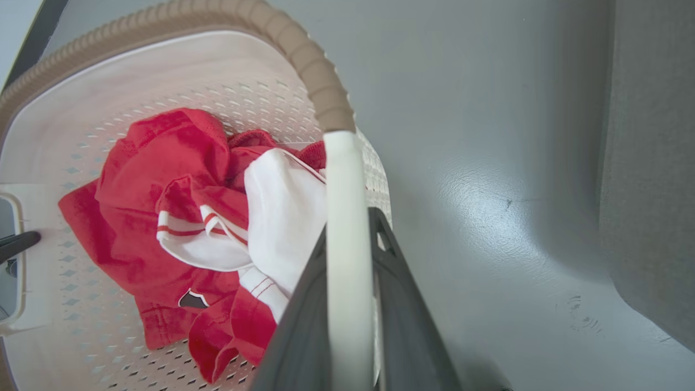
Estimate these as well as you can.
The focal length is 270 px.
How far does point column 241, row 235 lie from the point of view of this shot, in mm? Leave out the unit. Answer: 166
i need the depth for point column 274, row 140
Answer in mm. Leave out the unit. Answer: 203
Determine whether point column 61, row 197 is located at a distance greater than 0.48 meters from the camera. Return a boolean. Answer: false
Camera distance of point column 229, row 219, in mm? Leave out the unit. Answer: 165
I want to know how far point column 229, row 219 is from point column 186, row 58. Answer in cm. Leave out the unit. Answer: 9.0
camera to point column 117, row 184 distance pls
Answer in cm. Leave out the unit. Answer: 17.7
